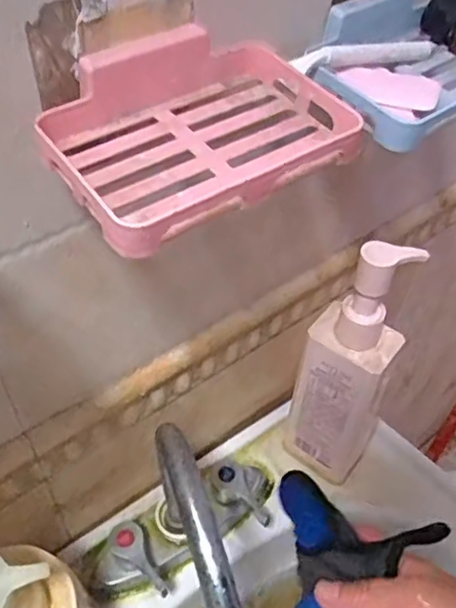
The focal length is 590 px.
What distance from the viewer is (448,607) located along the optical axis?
33.8 centimetres

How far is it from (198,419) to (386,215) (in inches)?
10.49

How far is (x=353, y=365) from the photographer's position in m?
0.458

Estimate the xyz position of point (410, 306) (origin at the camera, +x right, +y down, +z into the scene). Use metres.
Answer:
(0.241, 0.004, 0.793)

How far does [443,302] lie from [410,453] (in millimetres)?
301

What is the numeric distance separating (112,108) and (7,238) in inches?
3.17

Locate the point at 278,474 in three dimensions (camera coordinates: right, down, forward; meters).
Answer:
(0.049, 0.167, 0.586)

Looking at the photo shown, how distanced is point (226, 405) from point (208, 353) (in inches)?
6.18

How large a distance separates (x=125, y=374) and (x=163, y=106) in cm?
21.2

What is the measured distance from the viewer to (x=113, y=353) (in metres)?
0.396

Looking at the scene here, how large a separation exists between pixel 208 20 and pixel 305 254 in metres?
0.245

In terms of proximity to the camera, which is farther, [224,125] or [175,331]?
[175,331]

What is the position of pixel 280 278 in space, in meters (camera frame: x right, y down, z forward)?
(0.043, -0.021, 0.482)

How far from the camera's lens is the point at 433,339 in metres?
0.888

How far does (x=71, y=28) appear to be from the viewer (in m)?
0.231

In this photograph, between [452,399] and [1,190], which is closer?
[1,190]

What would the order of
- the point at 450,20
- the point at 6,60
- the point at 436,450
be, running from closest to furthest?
the point at 6,60 < the point at 450,20 < the point at 436,450

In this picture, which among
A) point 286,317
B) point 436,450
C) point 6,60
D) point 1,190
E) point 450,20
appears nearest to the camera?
point 6,60

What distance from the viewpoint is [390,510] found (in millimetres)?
568

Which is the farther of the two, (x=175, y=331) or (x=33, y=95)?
(x=175, y=331)

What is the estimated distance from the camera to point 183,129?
0.261 m

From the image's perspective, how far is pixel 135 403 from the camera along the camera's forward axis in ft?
1.464

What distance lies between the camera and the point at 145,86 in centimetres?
26.4
